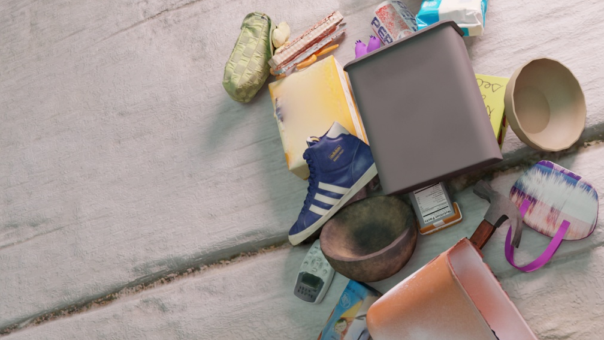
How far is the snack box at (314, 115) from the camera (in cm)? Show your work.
Opposite edges: (274, 81), (306, 179)
Actual span ≈ 19.5 cm
Span in the image = √((306 − 274)² + (179 − 81)²) = 103 px
Focal length ≈ 550 px
Depth = focal length × actual span ÷ span in the image = 550 × 19.5 ÷ 103 = 104.1 cm
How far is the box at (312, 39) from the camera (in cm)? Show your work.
Opposite edges: (270, 67), (343, 18)
Actual span ≈ 17.2 cm
Span in the image = √((343 − 270)² + (67 − 18)²) = 88 px
Depth = focal length × actual span ÷ span in the image = 550 × 17.2 ÷ 88 = 107.5 cm
